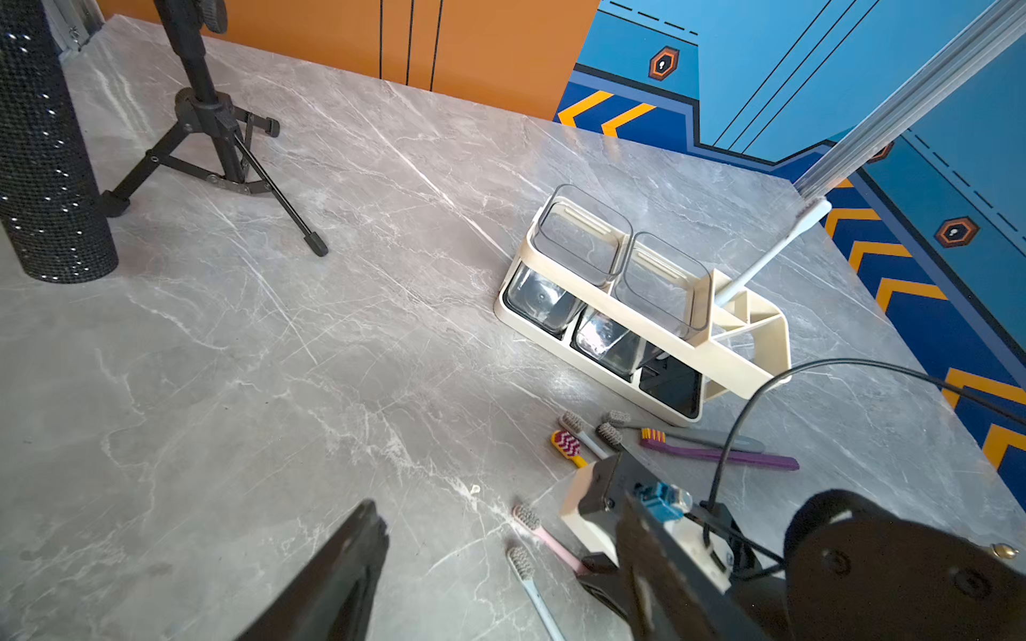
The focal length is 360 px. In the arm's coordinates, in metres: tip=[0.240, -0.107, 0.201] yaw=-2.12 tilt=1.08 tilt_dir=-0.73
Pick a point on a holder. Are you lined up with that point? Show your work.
Holder: at (738, 366)
Where the gripper would land if lowered vertically: (416, 548)
Gap right in the image ≈ 0.216 m
Gap up in the image ≈ 0.107 m
Image right, in the arm's axes = (cos(yaw), sin(yaw)) = (cos(-2.12), sin(-2.12)) = (-0.522, -0.853)
Image up, in the arm's axes = (-sin(yaw), cos(yaw)) = (0.853, -0.522)
Move = gap right · image right + gap up · image up = 0.216 · (-0.522, -0.853) + 0.107 · (0.853, -0.522) = (-0.021, -0.240) m
Target = tip + move = (0.240, -0.107) + (-0.021, -0.240) = (0.219, -0.347) m
Distance to move = √((-0.021)² + (-0.240)²) = 0.241 m
Lined up (within 0.02 m)? 0.241 ≥ 0.02, so no
